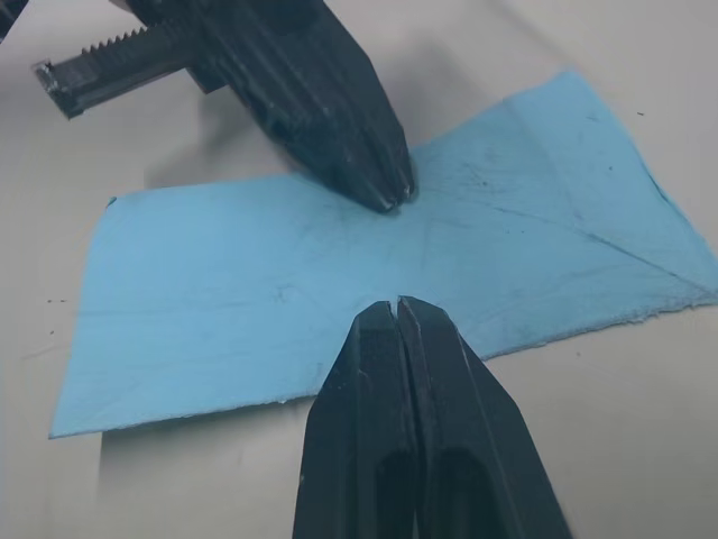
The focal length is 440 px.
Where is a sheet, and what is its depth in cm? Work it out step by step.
Location: (224, 281)
Endpoints: (75, 326), (656, 185)
Span in the image = sqrt((656 - 75)^2 + (326 - 185)^2) = 598 px
Real span ≈ 15.1 cm
Distance = focal length * real span / span in the image = 440 * 15.1 / 598 = 11.1 cm
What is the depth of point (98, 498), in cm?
9.2
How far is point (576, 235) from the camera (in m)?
0.107
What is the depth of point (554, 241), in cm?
10.7
